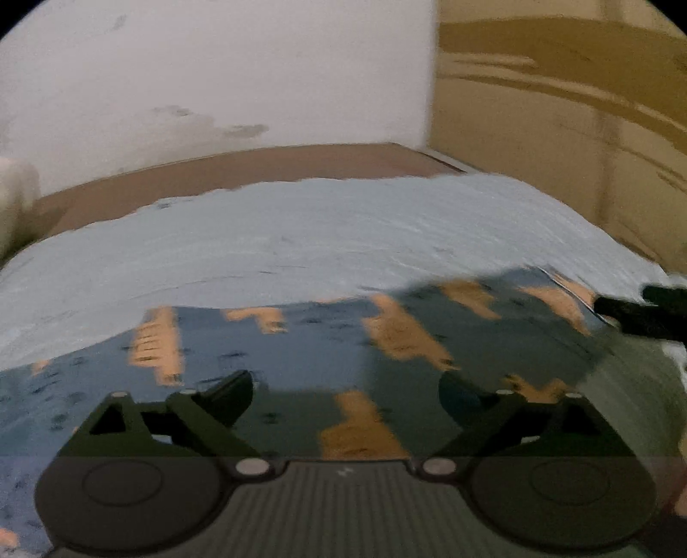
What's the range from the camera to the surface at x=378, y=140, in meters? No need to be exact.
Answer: 1.32 m from the camera.
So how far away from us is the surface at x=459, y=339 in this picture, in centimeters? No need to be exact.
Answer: Somewhere near 24 cm.
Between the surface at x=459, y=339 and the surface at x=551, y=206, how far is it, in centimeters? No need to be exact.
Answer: Just about 49 cm.
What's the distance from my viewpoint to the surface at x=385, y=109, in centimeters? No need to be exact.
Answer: That's 125 cm.
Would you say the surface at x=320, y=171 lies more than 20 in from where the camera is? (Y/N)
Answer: Y.
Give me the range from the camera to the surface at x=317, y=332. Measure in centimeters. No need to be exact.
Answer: The depth is 25 cm.
